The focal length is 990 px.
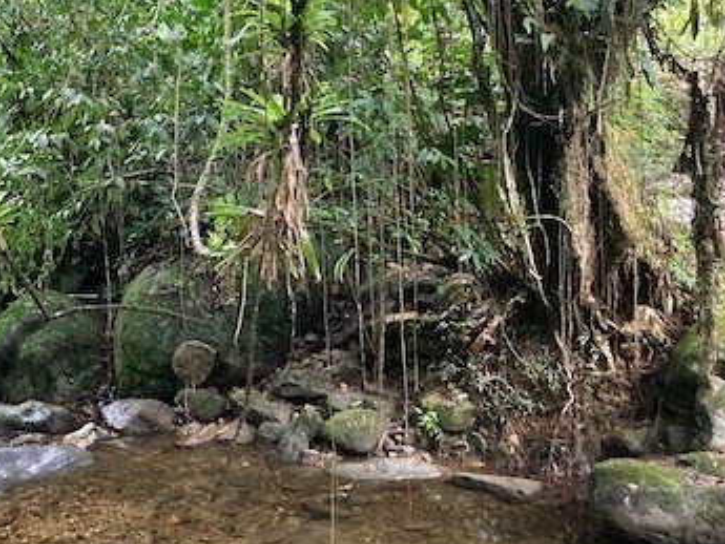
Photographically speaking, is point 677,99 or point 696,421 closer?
point 696,421

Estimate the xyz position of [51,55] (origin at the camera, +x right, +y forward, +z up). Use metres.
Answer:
(-1.56, 4.80, 1.09)

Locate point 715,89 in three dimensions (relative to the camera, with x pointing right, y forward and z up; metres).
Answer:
(1.60, 4.75, 0.84)

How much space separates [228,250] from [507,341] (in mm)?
3080

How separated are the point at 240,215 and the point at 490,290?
3.12 meters

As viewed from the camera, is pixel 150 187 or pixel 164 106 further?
pixel 150 187

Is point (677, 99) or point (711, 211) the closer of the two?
point (711, 211)

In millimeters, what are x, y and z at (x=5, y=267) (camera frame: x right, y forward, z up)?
(-1816, 4891, 16)

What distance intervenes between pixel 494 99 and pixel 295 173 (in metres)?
2.17

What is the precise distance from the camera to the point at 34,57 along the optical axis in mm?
4740

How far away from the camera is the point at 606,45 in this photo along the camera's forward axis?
14.8 ft

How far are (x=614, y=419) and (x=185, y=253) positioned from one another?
2.46m

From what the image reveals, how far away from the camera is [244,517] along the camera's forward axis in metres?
4.68

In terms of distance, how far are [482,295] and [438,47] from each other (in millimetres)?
1805

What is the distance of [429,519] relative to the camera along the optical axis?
470 cm

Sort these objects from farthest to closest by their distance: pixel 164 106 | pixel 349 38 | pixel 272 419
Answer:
pixel 272 419
pixel 164 106
pixel 349 38

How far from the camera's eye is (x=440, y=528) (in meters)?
4.61

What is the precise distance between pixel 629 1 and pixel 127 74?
2.38 metres

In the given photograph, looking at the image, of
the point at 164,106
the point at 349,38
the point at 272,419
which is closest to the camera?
the point at 349,38

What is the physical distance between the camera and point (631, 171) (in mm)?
5343

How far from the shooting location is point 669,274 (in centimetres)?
552

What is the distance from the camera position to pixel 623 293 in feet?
17.9

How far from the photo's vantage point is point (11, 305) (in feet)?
22.2
